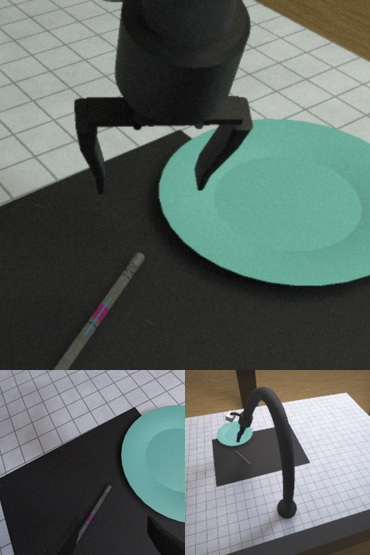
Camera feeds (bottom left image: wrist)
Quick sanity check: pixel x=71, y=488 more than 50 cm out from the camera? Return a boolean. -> False
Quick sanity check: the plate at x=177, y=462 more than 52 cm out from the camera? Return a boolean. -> False
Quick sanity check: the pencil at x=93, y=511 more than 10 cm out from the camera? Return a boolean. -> True
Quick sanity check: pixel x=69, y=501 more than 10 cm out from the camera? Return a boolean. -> True
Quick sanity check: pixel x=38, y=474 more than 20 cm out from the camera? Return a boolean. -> True
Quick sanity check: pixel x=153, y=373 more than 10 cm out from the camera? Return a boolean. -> True
